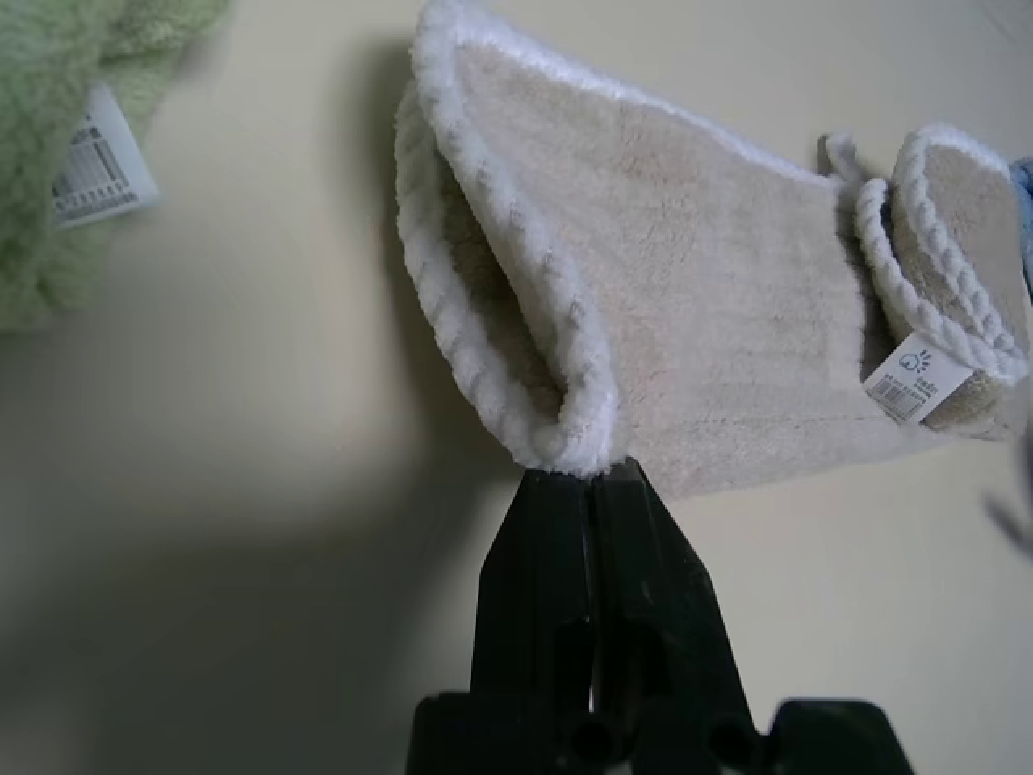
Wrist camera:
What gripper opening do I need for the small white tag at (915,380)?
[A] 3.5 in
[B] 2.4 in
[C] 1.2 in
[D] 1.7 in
C
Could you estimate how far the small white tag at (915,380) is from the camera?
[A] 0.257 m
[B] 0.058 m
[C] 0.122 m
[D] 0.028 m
A
